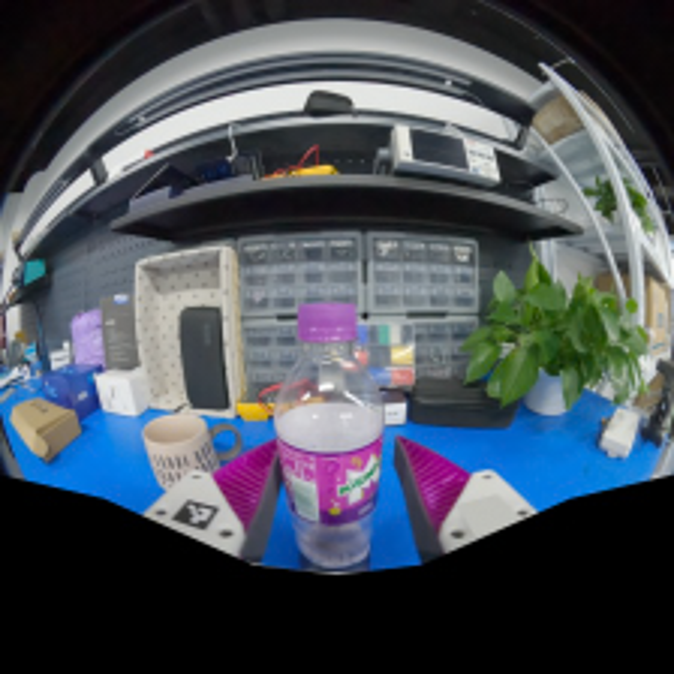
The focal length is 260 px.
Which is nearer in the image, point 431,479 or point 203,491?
point 203,491

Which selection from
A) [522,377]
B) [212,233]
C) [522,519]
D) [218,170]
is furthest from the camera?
[212,233]

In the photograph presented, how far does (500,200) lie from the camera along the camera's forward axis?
39.2 centimetres

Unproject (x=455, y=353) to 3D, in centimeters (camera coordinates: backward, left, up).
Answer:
(-59.2, -28.4, -4.2)

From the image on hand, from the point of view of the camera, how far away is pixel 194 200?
39.2 centimetres

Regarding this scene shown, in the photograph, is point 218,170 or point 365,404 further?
point 218,170

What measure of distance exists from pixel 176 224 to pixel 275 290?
33.5cm

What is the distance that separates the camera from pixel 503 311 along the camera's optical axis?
0.41m

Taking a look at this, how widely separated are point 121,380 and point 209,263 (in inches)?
13.29

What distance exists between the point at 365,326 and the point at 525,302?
1.053 ft

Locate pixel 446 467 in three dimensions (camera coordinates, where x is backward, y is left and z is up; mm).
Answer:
(-111, -54, -65)

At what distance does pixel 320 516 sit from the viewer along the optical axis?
12.2 centimetres

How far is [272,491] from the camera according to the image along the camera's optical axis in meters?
0.12

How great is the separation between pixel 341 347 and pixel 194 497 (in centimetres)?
9.7

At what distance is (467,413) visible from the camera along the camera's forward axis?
0.42 metres

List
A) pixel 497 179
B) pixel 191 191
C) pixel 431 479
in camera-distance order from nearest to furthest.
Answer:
pixel 431 479, pixel 497 179, pixel 191 191

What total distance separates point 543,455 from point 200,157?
3.346 feet

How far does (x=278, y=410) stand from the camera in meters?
0.13

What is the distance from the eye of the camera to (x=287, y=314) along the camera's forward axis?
1.862 feet

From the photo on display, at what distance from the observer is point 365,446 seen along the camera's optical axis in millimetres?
119

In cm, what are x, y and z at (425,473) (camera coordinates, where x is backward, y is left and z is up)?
(-11.2, -4.3, -6.8)

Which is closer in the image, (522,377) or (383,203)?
(522,377)

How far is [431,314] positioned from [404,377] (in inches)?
6.45
